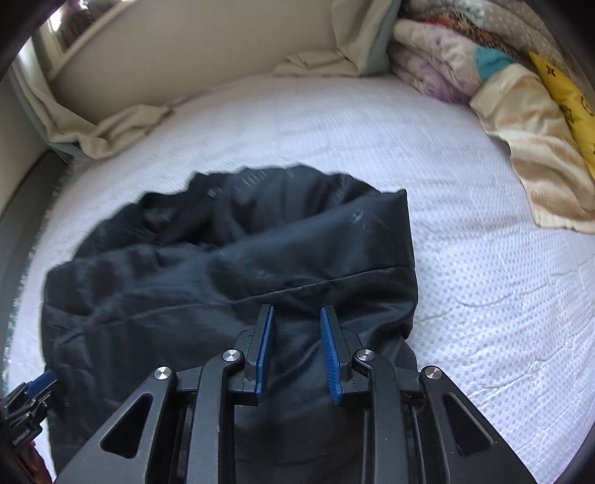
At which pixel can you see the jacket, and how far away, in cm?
(366, 254), 12.9 cm
